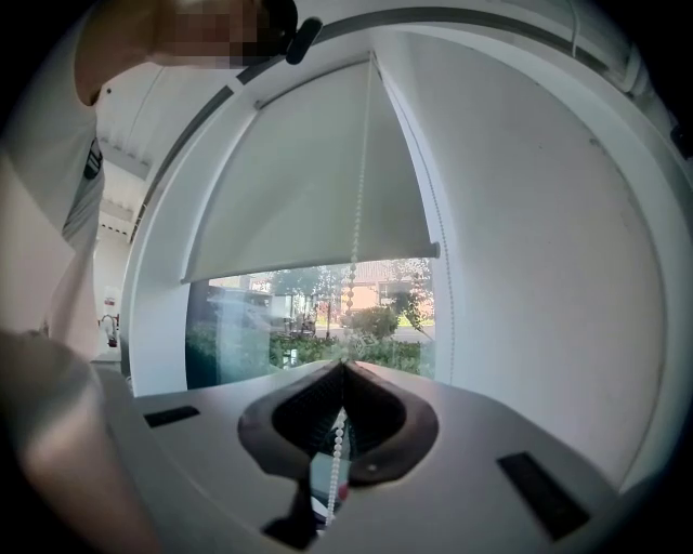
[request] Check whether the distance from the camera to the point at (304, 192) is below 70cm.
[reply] Yes
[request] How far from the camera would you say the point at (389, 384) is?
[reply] About 7.5cm
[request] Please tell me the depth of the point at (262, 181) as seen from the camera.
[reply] About 38.4cm
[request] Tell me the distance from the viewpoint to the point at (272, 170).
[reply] About 38.3cm
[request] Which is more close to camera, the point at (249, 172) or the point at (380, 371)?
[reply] The point at (380, 371)
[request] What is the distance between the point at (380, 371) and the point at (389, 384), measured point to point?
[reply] About 1.4cm
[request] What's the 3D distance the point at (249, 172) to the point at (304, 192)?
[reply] About 29.4cm
